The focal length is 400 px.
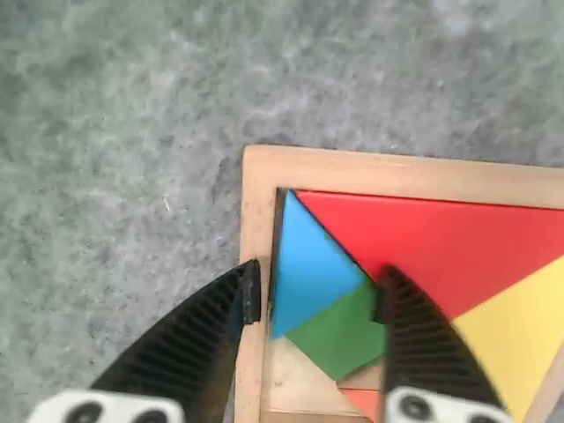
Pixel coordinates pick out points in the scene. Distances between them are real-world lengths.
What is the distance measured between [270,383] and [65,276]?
0.09 metres

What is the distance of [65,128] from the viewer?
0.395ft

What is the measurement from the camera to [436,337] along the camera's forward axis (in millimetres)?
94

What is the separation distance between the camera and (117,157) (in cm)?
12.4

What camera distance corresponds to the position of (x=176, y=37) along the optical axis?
0.363 ft

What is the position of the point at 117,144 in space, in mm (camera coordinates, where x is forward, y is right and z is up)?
(123, -49, 19)

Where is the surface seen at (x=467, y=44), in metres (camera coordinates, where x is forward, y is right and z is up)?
(0.112, 0.053, 0.045)

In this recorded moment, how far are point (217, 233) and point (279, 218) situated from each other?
0.079 ft

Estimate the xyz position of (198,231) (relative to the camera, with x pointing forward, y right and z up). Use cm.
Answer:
(13.5, -2.7, -0.8)

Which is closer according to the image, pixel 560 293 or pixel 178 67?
pixel 178 67

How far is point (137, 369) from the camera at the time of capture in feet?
0.28

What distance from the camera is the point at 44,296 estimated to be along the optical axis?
144 millimetres

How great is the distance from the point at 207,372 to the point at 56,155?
82 millimetres

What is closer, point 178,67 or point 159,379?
point 159,379

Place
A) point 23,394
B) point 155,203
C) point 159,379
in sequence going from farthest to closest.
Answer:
point 23,394, point 155,203, point 159,379

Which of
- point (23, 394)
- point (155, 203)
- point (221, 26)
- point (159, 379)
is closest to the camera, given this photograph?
point (159, 379)

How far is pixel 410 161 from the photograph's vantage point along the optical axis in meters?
0.12

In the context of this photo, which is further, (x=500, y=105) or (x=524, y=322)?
(x=524, y=322)

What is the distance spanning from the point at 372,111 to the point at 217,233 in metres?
0.06

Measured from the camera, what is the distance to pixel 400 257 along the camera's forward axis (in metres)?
0.13

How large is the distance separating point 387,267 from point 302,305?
3.1cm

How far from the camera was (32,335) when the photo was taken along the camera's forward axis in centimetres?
15.1

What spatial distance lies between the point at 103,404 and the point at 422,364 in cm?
6.5
